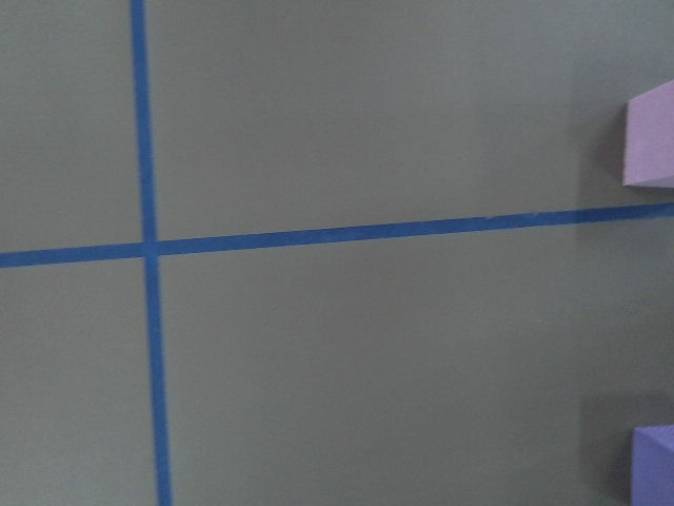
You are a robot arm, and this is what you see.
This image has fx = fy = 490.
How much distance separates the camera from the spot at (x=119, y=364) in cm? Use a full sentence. The photo places the spot at (x=119, y=364) at a depth of 33.4cm.
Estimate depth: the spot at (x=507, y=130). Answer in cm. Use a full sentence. The camera is separated from the spot at (x=507, y=130) by 34.3cm.
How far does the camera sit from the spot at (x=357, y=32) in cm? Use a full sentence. From the lens, the spot at (x=357, y=32) is about 33.5cm away.
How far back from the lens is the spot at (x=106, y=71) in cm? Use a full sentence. The distance between the lens and the spot at (x=106, y=71) is 32.6cm.
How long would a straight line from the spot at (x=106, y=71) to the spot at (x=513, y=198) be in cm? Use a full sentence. The spot at (x=106, y=71) and the spot at (x=513, y=198) are 29.1cm apart.
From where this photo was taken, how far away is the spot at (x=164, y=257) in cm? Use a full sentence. From the viewpoint of this photo, the spot at (x=164, y=257) is 33.3cm away.
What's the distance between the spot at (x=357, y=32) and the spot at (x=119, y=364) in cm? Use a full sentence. Between the spot at (x=357, y=32) and the spot at (x=119, y=364), the distance is 27.9cm.
